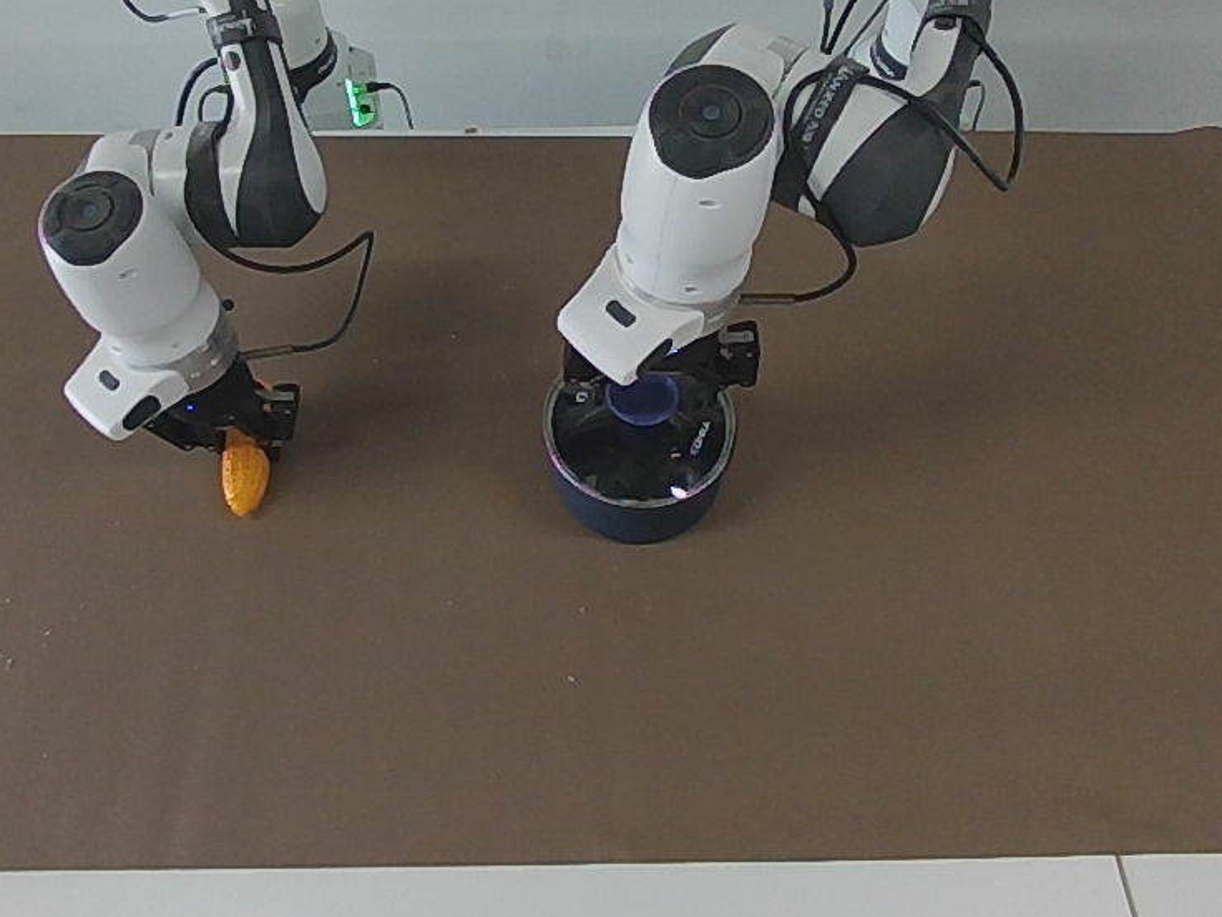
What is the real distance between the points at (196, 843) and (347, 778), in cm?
11.8
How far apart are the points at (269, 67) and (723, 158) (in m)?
0.397
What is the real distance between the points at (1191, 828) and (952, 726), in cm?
19.0
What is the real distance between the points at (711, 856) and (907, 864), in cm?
15.0
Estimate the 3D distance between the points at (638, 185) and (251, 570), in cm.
55.8
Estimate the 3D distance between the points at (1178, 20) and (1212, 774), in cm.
155.6
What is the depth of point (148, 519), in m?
0.940
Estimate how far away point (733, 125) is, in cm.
54.9
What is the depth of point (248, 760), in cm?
81.8
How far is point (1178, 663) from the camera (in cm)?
87.8
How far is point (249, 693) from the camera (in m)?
0.848
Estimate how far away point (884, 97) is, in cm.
60.6
